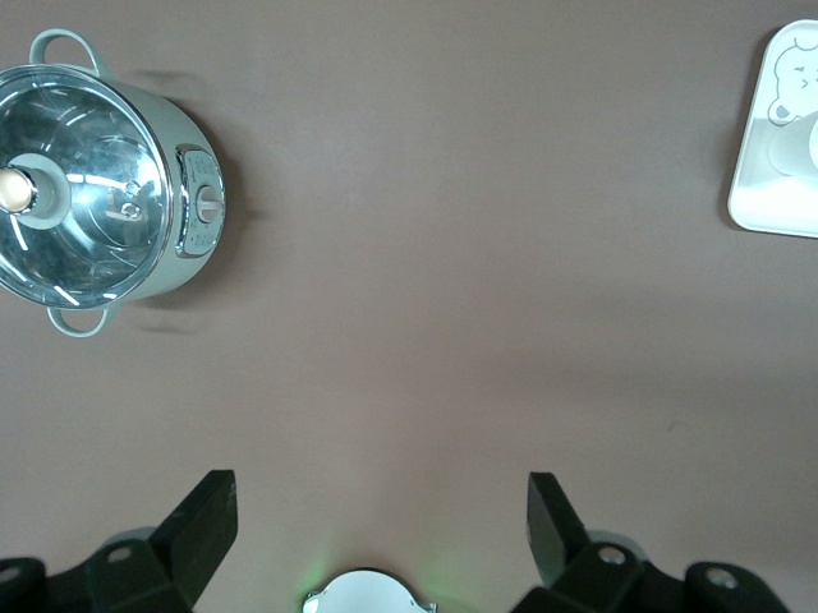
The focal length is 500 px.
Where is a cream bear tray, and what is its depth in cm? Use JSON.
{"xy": [773, 194], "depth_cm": 56.2}
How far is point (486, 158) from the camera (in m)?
0.585
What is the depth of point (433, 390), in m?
0.647
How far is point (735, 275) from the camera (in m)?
0.588
